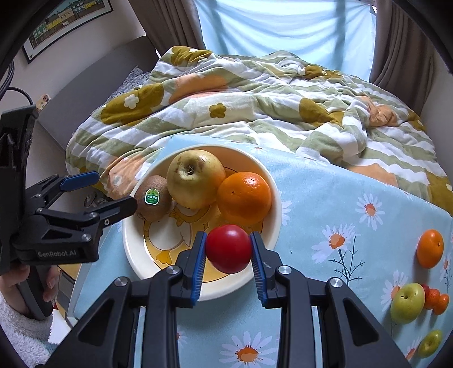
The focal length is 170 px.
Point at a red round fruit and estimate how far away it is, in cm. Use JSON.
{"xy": [229, 252], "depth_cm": 9.7}
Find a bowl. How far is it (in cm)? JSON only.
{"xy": [276, 198], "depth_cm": 17.9}
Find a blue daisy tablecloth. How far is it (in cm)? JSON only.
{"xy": [326, 198], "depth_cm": 20.3}
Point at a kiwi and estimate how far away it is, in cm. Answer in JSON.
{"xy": [153, 198], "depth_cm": 20.4}
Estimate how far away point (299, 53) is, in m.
0.867
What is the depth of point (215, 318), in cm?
15.9
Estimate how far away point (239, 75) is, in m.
0.648
